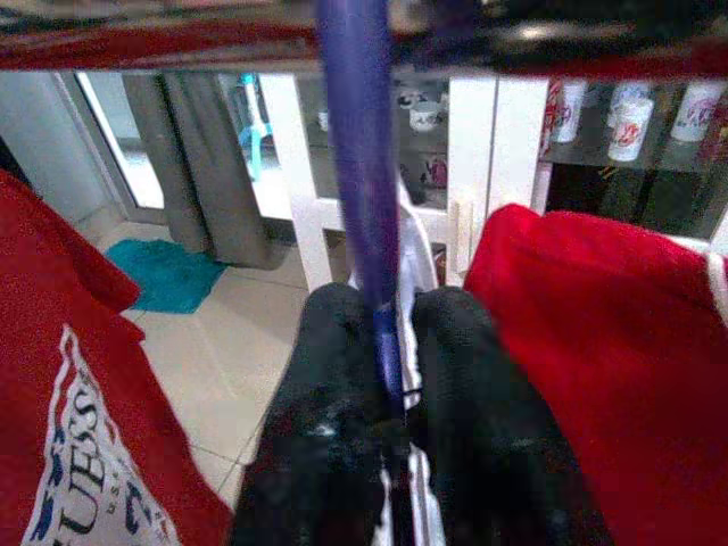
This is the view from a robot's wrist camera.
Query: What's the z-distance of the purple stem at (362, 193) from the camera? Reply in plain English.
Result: That's 7.2 centimeters.
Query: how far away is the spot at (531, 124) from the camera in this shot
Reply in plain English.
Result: Close to 64.3 centimeters.
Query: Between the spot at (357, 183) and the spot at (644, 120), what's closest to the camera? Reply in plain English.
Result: The spot at (357, 183).
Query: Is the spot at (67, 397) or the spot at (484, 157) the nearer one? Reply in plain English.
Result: The spot at (67, 397) is closest.
